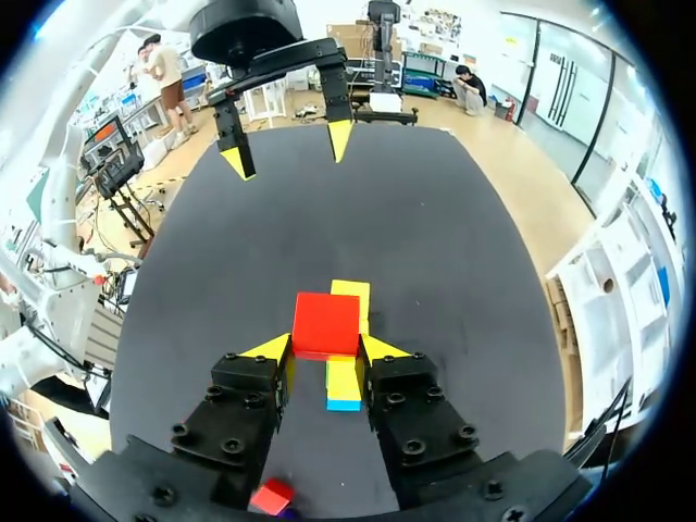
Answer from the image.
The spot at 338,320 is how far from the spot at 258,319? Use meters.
about 0.186 meters
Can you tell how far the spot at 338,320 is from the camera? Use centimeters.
about 10.4 centimeters
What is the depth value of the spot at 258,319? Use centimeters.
about 25.8 centimeters
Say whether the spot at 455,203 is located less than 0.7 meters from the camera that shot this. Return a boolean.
true
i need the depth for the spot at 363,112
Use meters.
about 1.889 meters
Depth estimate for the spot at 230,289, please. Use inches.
about 11.1 inches
